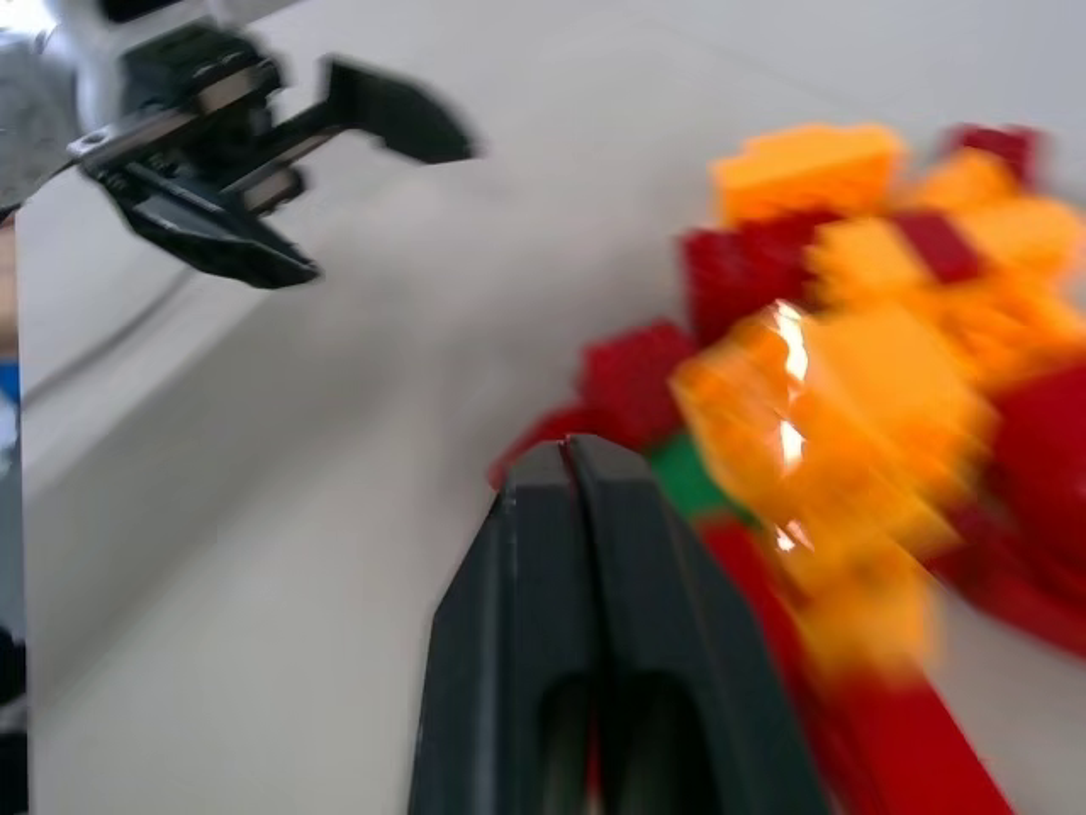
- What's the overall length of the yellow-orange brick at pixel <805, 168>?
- Measured along its longest side, the yellow-orange brick at pixel <805, 168> is about 5.9 centimetres.
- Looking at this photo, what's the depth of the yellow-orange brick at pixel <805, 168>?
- The z-distance from the camera to the yellow-orange brick at pixel <805, 168> is 21.3 centimetres.
